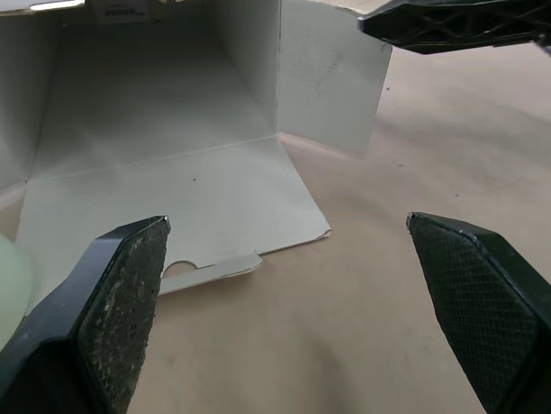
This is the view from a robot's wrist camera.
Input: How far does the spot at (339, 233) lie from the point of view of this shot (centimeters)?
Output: 16.8 cm
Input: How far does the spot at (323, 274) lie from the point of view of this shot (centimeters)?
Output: 15.0 cm
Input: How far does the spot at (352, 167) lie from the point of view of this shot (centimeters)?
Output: 20.4 cm
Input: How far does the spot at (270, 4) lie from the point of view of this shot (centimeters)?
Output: 18.1 cm
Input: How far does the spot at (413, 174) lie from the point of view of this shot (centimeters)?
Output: 20.2 cm
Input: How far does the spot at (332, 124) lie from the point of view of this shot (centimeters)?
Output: 20.5 cm
